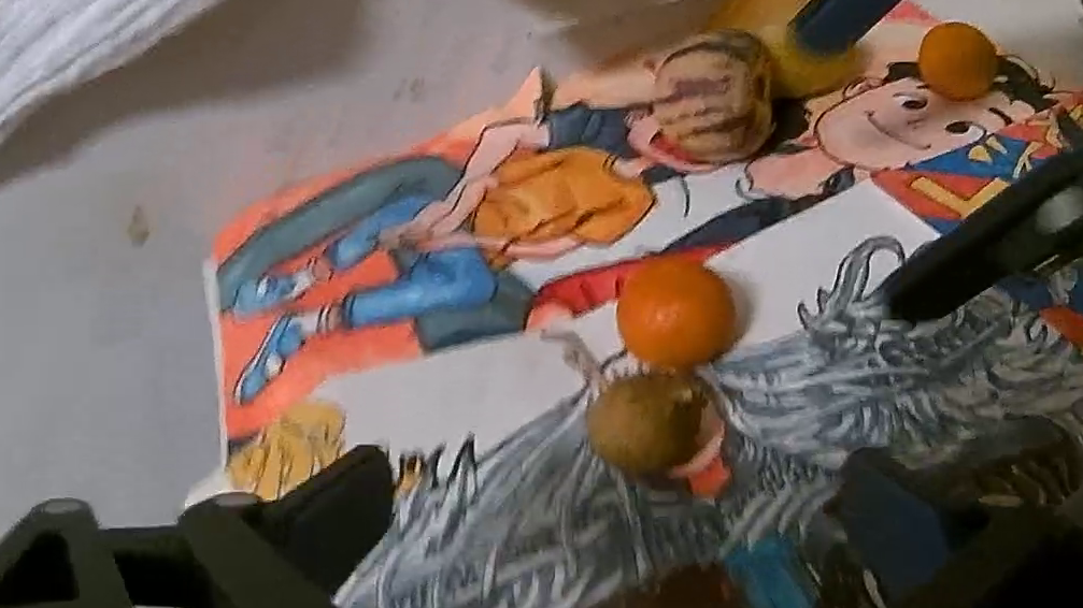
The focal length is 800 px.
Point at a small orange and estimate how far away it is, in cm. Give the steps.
Pixel: (677, 312)
Edges: (616, 323), (739, 306)
Apparent span = √((739 − 616)² + (323 − 306)²) = 124 px
Real span ≈ 3.6 cm
Distance from the camera = focal length × real span ÷ apparent span = 800 × 3.6 ÷ 124 = 23.2 cm
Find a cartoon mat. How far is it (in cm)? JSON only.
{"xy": [412, 261], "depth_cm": 29.4}
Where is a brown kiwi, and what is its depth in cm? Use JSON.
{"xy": [651, 423], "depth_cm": 19.2}
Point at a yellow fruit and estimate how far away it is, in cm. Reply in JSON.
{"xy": [768, 24], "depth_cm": 32.4}
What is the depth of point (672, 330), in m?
0.220
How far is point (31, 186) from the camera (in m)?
0.299
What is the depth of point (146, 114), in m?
0.310
